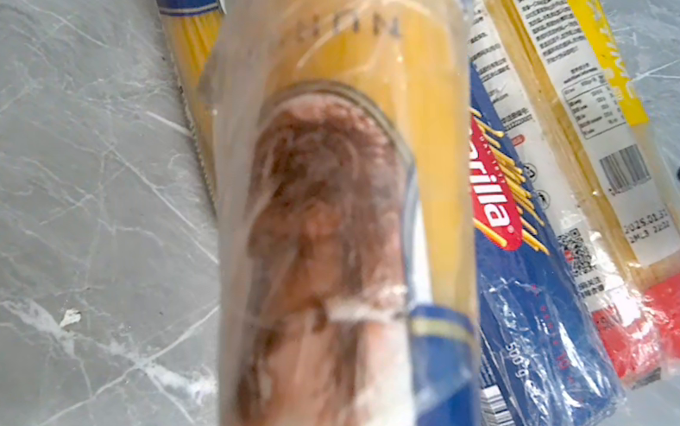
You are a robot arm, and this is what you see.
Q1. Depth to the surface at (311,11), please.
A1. roughly 7.9 cm

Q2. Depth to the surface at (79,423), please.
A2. roughly 23.4 cm

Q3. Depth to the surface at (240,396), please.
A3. roughly 6.9 cm

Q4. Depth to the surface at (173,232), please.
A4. roughly 26.4 cm

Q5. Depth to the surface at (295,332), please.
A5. roughly 6.6 cm

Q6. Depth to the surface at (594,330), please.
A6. roughly 29.7 cm

